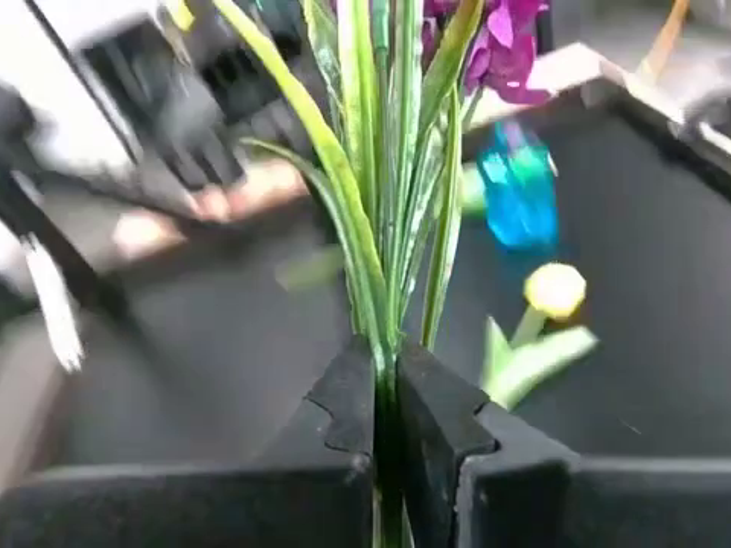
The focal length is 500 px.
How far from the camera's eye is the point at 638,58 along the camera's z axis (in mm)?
2226

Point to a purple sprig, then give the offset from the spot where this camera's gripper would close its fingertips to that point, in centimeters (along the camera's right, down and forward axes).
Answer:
(383, 183), offset (-0.3, -3.7, -0.6)

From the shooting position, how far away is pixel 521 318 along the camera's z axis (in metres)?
0.421

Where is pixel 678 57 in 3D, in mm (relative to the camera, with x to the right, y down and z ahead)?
(1333, -926, 2140)

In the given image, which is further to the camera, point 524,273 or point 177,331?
point 177,331

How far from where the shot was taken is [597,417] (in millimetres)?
345

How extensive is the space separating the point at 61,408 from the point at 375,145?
56.5cm

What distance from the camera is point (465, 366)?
1.333ft

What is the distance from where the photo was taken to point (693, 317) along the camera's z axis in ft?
1.230

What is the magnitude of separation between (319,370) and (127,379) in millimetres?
229

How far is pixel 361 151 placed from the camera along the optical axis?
0.336 ft

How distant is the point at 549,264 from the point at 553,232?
0.123 feet

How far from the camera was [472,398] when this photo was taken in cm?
7.6

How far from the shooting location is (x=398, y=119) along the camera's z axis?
10.2 centimetres

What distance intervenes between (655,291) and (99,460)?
0.512 metres

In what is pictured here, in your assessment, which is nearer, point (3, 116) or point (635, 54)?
point (3, 116)

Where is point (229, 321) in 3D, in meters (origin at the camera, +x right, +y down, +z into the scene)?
(-0.150, 0.053, 0.536)

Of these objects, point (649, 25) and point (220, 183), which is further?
point (649, 25)
